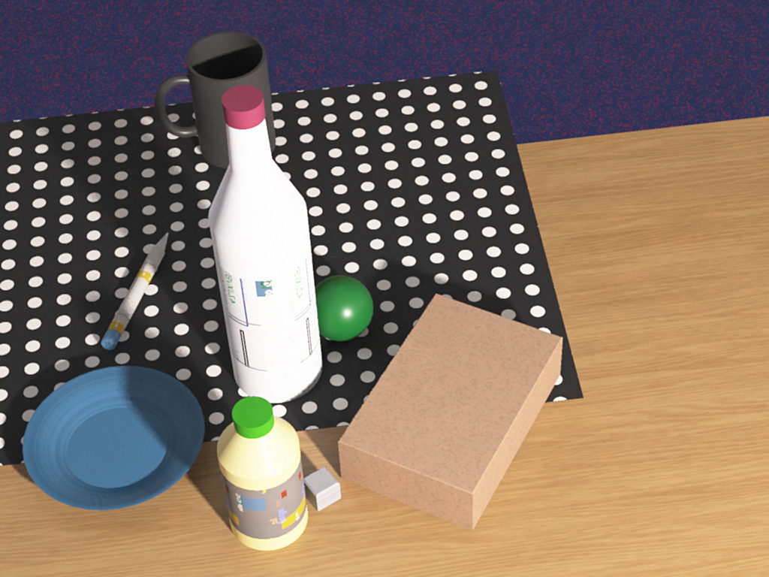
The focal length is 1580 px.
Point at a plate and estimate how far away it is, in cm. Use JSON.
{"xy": [113, 438], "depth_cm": 130.6}
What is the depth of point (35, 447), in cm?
128.7
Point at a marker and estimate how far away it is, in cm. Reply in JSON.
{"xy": [134, 294], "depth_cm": 140.5}
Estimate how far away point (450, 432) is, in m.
1.24
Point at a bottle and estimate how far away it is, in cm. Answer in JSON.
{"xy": [263, 261], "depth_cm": 120.6}
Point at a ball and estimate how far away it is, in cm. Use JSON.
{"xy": [342, 307], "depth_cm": 133.5}
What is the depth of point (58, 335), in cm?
139.2
